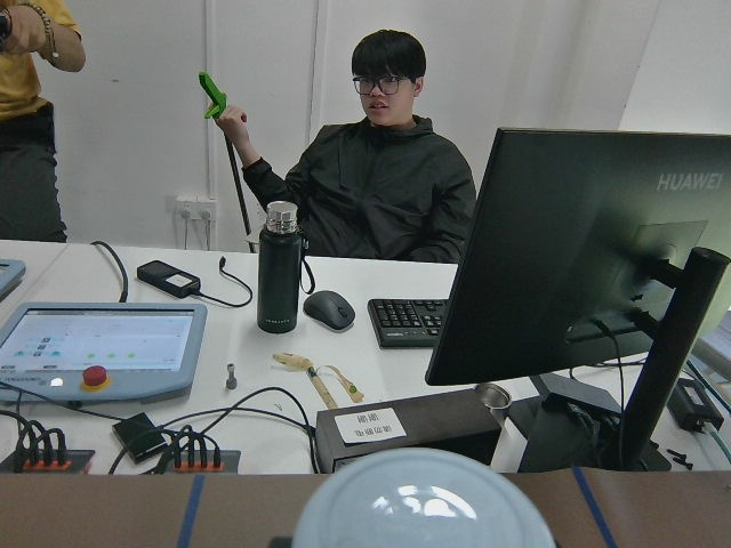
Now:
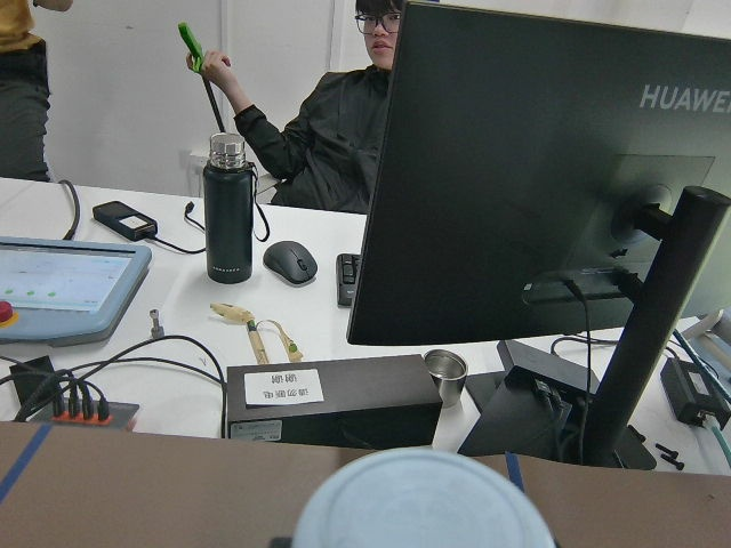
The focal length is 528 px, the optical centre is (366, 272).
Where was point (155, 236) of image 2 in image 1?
[200, 292]
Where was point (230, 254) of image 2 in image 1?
[281, 307]
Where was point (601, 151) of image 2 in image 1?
[628, 223]
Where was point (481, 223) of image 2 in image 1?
[539, 283]
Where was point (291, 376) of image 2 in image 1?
[373, 415]
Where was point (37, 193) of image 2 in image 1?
[74, 255]
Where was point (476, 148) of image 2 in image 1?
[541, 228]
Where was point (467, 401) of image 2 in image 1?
[510, 425]
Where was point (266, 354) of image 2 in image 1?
[331, 396]
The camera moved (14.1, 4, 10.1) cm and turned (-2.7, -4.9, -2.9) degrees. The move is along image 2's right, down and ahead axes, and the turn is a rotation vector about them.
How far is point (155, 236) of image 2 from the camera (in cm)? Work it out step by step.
Same point in image 1: (200, 292)
Lens distortion: small
Without the rotation = (200, 292) rotated by (2.7, 4.9, 2.9) degrees = (248, 260)
Disparity in x = 248 - 155 = 93 px
Pixels from centre = 248 - 366 = -118 px
Depth = (focal length × move right - pixels from centre × move ahead) / disparity = (528 × 14.1 - (-118) × 10.1) / 93 = (7444.8 - (-1191.8)) / 93 = 8636.6 / 93 = 92.9 cm
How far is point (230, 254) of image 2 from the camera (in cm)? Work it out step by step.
Same point in image 1: (281, 307)
Lens distortion: small
Without the rotation = (281, 307) rotated by (2.7, 4.9, 2.9) degrees = (326, 279)
Disparity in x = 326 - 230 = 96 px
Pixels from centre = 326 - 366 = -40 px
Depth = (focal length × move right - pixels from centre × move ahead) / disparity = (528 × 14.1 - (-40) × 10.1) / 96 = (7444.8 - (-404)) / 96 = 7848.8 / 96 = 81.8 cm
